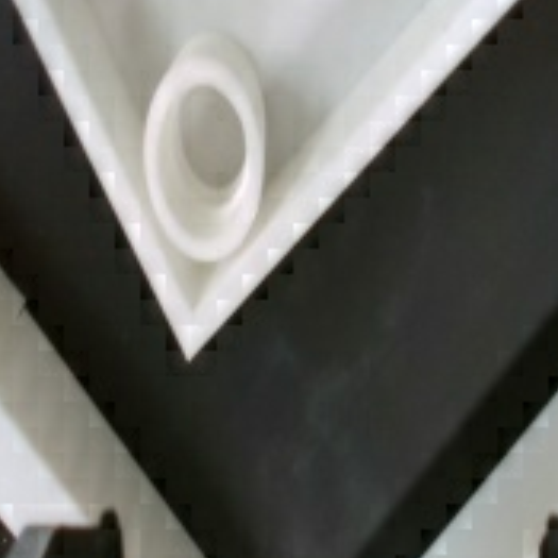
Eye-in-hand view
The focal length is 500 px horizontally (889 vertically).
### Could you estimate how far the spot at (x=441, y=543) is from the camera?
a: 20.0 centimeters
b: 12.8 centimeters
a

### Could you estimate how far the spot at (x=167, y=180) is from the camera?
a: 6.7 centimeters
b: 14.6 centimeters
b

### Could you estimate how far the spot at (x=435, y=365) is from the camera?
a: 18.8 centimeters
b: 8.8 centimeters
a

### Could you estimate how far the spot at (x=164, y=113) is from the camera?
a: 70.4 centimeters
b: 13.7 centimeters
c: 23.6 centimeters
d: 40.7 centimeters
b

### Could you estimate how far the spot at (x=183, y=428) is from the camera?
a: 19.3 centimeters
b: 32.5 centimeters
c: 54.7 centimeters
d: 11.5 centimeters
a

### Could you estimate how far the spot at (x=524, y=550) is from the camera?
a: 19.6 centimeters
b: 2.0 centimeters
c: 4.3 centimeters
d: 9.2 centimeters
a

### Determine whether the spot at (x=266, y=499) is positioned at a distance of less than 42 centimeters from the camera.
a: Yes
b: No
a

